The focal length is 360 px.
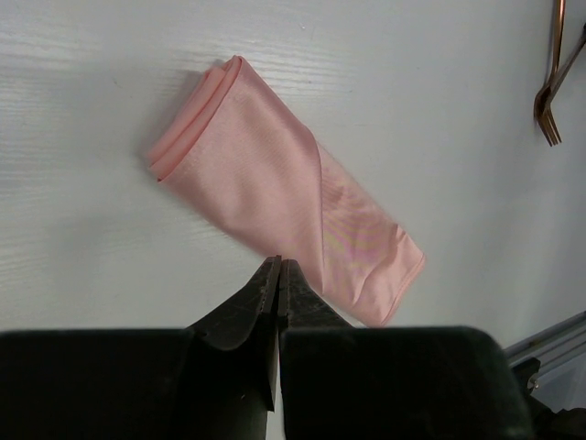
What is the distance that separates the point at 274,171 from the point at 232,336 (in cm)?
17.0

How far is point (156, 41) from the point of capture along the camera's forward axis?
0.644ft

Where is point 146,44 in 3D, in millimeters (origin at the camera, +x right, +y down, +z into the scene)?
(-82, -99, 195)

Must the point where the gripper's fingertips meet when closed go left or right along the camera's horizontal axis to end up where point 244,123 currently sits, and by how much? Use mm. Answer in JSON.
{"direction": "left", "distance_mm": 24}

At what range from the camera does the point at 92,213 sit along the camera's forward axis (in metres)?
0.208

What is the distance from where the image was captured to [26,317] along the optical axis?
20.7 cm

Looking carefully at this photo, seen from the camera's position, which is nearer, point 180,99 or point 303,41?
point 180,99

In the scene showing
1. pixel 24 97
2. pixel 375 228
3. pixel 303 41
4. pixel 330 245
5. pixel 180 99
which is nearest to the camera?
pixel 24 97

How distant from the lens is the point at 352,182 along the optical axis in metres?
0.289

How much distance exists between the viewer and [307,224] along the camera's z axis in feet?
0.840

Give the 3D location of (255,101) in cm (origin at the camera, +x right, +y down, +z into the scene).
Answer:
(-2.4, -7.2, 20.9)

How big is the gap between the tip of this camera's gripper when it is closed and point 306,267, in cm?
12.6

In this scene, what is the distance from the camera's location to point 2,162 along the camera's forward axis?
181 mm

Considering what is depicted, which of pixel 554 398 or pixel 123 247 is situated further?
pixel 554 398

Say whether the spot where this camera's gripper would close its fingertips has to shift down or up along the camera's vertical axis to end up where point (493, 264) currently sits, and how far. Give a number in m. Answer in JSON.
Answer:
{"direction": "down", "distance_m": 0.031}

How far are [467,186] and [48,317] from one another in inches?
14.50

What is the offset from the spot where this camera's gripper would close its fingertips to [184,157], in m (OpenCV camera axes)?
(-0.056, -0.054, 0.049)

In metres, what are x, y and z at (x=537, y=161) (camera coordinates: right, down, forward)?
(0.280, -0.073, 0.409)

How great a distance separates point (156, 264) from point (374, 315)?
19.4cm

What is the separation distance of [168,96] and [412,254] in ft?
0.803

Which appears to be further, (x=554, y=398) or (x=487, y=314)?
(x=554, y=398)

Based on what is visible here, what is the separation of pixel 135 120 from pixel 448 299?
36.4 cm

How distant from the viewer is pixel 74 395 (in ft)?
0.100

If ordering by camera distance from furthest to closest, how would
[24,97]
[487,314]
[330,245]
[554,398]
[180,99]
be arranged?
1. [554,398]
2. [487,314]
3. [330,245]
4. [180,99]
5. [24,97]

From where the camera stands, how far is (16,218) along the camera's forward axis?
191mm

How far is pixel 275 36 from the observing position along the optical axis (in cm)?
22.6

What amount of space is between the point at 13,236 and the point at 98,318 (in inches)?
2.73
